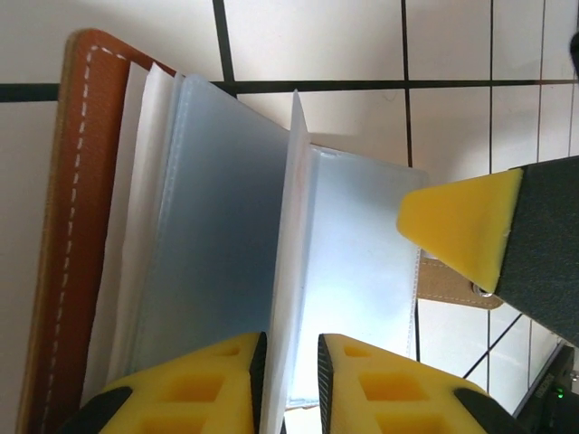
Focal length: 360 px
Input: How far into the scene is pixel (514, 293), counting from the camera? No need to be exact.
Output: Pixel (514, 293) sits about 10 cm away.
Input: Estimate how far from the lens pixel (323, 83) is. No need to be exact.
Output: Pixel (323, 83) sits about 14 cm away.
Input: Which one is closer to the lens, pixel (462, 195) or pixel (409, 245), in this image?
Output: Pixel (462, 195) is the nearer one.
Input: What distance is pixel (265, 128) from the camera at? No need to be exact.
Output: Roughly 11 cm.
